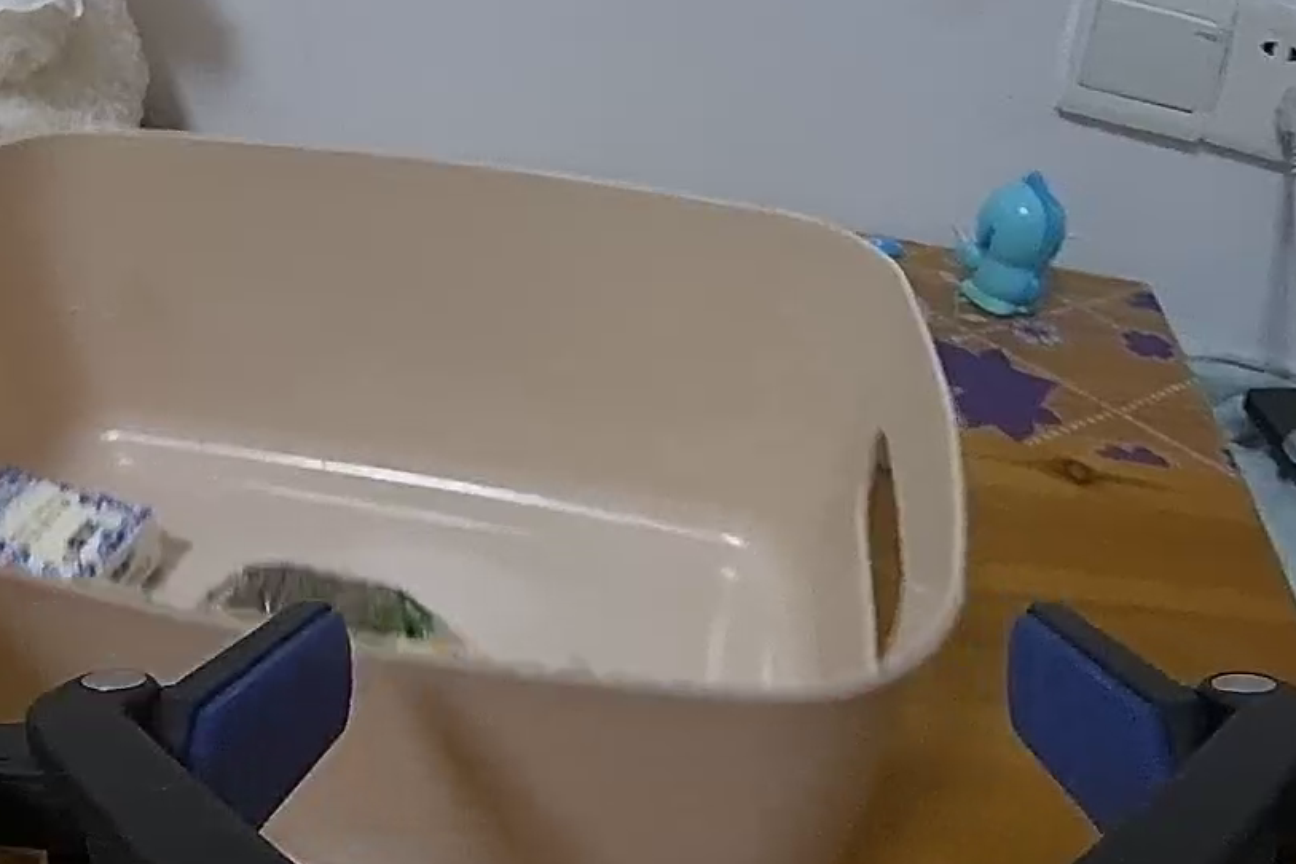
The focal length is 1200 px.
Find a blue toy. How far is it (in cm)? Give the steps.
Location: (1017, 236)
Opposite edges: (985, 309), (1038, 173)
Size in the image = √((1038 - 985)² + (309 - 173)²) = 146 px
Real size ≈ 7.3 cm
Depth = focal length · real size / size in the image = 1200 · 7.3 / 146 = 60.0 cm
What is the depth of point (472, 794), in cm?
19.6
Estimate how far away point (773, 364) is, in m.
0.36
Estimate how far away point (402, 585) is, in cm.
35.9
